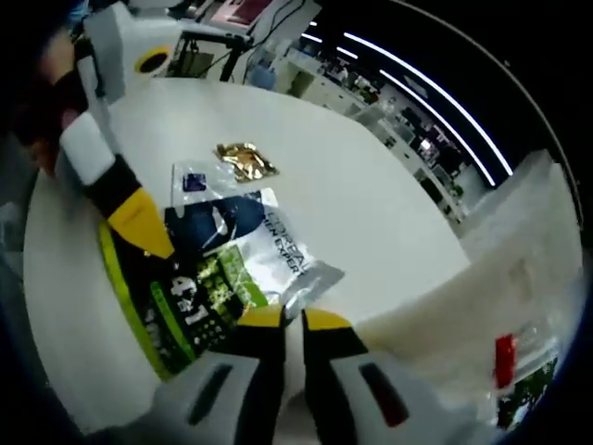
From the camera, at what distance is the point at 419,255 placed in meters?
0.315

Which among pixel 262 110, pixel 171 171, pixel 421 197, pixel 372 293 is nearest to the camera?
pixel 171 171

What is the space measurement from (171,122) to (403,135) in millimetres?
3964

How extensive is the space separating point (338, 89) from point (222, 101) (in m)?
2.477

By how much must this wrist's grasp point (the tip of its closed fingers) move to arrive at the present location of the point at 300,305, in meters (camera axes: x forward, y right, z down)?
(0.013, -0.007, 0.009)

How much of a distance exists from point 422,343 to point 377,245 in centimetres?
19.7

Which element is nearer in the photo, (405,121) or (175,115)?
(175,115)

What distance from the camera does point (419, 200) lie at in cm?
57.6

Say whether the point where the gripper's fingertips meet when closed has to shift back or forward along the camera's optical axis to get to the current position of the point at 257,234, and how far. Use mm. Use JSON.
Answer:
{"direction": "forward", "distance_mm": 34}

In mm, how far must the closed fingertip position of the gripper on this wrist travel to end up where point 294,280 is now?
28

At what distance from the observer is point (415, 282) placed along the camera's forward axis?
0.825 feet

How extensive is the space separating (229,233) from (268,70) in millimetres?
3585

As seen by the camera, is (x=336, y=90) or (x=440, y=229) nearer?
(x=440, y=229)

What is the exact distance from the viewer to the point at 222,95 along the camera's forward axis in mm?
313

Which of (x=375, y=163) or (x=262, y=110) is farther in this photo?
(x=375, y=163)

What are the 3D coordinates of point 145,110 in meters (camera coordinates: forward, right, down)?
(0.180, -0.213, -0.158)

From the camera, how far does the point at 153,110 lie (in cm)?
18.9

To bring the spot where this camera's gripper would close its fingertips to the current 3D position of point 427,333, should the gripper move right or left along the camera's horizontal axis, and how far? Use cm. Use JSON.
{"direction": "right", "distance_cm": 5.0}

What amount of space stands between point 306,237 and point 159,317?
14.6 centimetres

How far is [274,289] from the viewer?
0.454ft

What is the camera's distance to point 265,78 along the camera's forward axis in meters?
2.664

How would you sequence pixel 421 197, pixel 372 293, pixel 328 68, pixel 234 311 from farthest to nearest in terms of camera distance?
1. pixel 328 68
2. pixel 421 197
3. pixel 372 293
4. pixel 234 311

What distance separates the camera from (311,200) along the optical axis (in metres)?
0.234

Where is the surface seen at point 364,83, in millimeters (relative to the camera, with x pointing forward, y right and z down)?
(4041, 1896, -3744)

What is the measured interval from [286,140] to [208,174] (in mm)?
173

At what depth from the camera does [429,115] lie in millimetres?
3687

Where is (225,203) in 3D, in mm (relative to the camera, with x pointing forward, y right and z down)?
(163, -61, -16)
